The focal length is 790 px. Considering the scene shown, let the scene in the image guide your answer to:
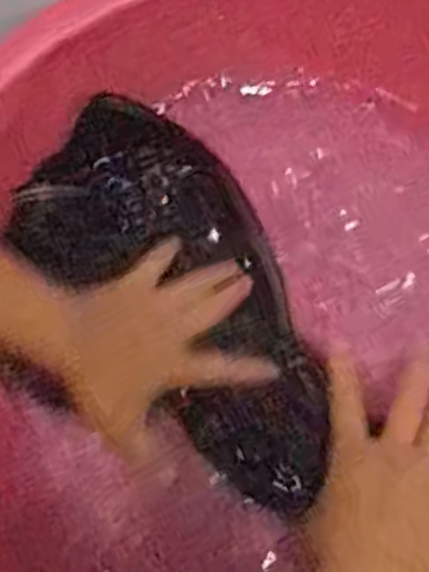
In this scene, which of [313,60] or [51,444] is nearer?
[51,444]

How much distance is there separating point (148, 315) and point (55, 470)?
0.11 m

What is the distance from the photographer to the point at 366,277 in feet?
1.91

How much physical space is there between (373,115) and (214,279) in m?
0.19

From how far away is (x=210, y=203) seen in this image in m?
0.61

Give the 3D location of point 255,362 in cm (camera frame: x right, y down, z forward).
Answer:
(2.8, 5.2, 54.5)

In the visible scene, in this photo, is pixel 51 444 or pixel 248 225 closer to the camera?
pixel 51 444

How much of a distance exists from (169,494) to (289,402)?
98 millimetres

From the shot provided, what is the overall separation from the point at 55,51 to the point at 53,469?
0.28 meters

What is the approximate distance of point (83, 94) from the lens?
583 mm

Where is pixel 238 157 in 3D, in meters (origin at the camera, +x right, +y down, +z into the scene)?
(0.019, -0.101, 0.613)

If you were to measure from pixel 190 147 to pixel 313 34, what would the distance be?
13.1 cm

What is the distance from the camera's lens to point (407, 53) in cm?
58.5

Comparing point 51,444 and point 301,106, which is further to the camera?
point 301,106

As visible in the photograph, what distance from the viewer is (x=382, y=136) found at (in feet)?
1.97

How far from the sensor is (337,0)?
573mm

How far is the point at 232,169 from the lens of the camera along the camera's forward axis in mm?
612

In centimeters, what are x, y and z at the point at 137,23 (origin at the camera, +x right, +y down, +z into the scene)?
(-5.7, -19.4, 57.1)

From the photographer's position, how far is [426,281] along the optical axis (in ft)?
1.87

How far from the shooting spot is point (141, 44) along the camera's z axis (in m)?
0.58

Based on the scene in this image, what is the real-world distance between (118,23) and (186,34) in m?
0.05
